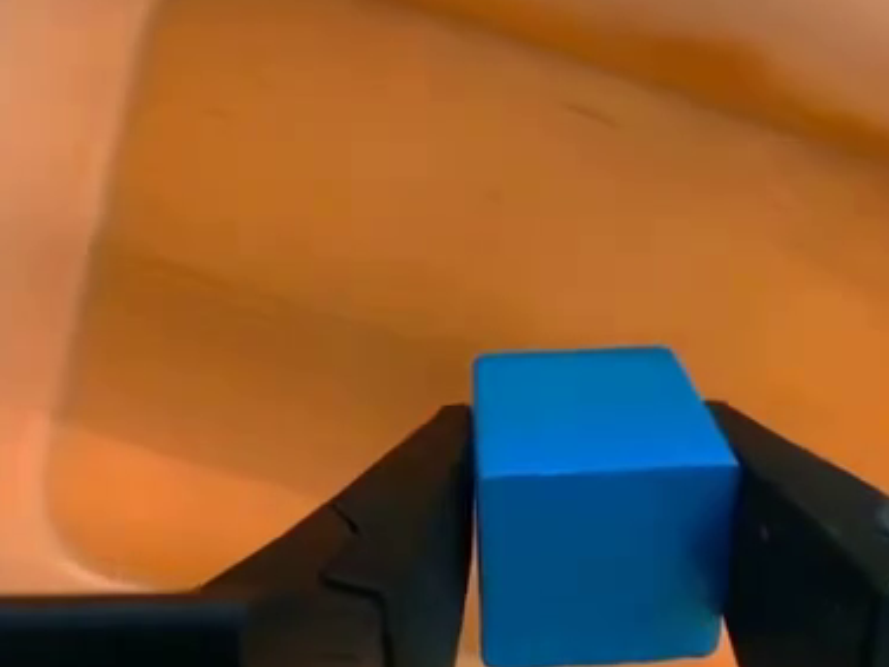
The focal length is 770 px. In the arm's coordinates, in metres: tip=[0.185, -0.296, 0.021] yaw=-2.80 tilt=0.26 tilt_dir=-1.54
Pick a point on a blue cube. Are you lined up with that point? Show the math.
Blue cube: pixel (597, 496)
Spot straight below the gripper: (589, 434)
Offset right in the image ≈ -0.003 m
Offset up in the image ≈ 0.000 m
Image right, in the arm's axes = (cos(yaw), sin(yaw)) = (cos(-2.80), sin(-2.80)) = (-0.942, -0.335)
Image up, in the arm's axes = (-sin(yaw), cos(yaw)) = (0.335, -0.942)
Move = offset right × image right + offset up × image up = -0.003 × (-0.942, -0.335) + 0.000 × (0.335, -0.942) = (0.003, 0.001) m
New position = tip + move = (0.185, -0.296) + (0.003, 0.001) = (0.188, -0.295) m
Distance to move = √(0.003² + 0.001²) = 0.003 m
Lined up (within 0.02 m)? 0.003 < 0.02, so yes
